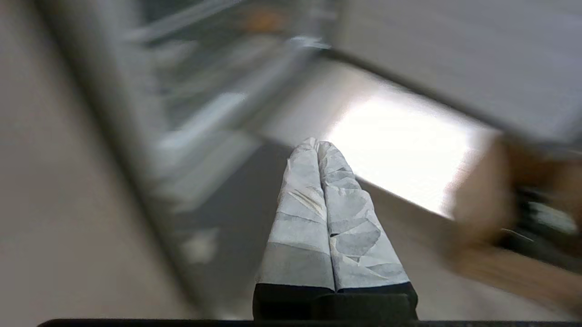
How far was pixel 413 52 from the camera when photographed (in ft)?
2.078

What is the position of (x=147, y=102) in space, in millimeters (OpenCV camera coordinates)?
(-172, -78, 352)

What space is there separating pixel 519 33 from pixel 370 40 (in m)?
0.275

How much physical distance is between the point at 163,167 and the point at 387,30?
1.764 feet

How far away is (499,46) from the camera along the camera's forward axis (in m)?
0.547

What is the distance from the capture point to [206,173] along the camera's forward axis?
0.501 metres

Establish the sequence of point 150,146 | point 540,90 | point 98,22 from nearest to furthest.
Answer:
point 98,22
point 150,146
point 540,90

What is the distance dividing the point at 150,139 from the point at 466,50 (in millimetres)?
598

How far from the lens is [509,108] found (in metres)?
0.597

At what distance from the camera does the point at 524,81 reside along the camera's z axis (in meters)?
0.558

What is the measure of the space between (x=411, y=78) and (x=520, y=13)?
0.704 ft

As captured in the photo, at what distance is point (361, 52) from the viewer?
698 mm

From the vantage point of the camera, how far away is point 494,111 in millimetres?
615

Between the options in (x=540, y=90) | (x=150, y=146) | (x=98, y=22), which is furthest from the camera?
(x=540, y=90)

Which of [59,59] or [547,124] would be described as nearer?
[59,59]

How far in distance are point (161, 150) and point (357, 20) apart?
51.9 cm

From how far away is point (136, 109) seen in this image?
1.130 ft

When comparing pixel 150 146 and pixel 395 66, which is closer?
pixel 150 146

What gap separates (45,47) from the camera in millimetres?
257

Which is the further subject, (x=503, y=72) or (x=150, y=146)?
(x=503, y=72)

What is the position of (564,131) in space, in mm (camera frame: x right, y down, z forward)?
(538, -71, 574)

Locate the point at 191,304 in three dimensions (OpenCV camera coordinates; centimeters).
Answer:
(-26.2, 36.0, 77.2)

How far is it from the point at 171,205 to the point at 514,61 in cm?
66.6
